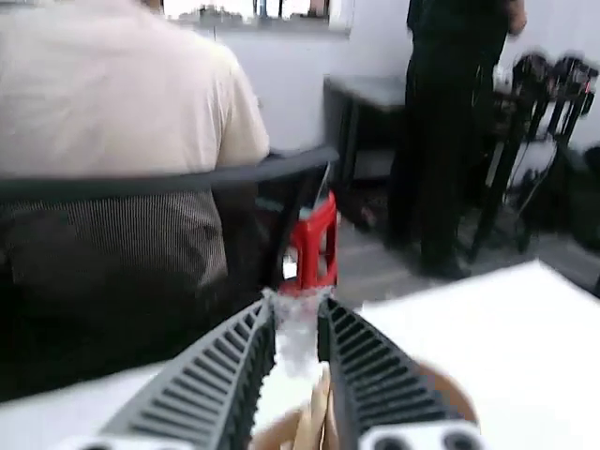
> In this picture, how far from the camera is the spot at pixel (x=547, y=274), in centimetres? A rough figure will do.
Somewhere near 65 cm.
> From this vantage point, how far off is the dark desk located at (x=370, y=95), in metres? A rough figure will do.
Maybe 1.99 m.
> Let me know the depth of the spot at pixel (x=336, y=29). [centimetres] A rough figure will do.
It's 220 cm away.
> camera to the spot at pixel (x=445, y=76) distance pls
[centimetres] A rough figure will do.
It's 150 cm away.
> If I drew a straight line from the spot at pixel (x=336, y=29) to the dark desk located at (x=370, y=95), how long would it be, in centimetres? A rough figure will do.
It comes to 47 cm.
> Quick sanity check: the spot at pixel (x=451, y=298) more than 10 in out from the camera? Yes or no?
yes
